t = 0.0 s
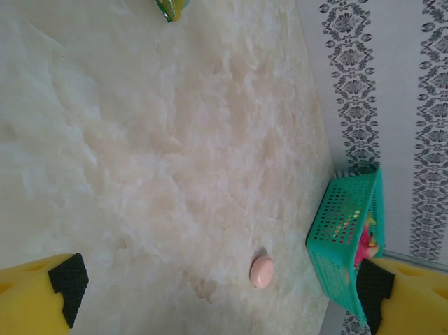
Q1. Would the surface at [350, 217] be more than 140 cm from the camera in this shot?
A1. no

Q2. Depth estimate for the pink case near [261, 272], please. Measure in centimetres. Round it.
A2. 41

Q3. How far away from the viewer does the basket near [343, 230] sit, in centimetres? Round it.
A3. 55

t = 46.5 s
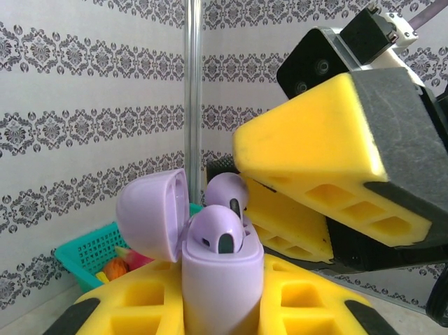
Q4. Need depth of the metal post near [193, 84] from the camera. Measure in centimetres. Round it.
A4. 78

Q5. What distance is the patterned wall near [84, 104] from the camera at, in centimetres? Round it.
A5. 55

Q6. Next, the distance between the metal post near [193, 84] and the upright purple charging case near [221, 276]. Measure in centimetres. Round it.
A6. 78

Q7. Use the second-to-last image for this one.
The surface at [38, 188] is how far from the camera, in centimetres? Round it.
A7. 18

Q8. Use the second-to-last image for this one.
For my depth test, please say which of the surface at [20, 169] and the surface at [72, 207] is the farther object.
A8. surface at [72, 207]

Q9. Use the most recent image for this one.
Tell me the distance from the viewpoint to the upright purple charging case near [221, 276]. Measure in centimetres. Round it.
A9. 6

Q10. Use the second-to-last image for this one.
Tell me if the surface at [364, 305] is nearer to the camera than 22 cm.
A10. yes

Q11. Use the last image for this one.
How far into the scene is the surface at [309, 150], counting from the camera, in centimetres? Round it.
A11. 7

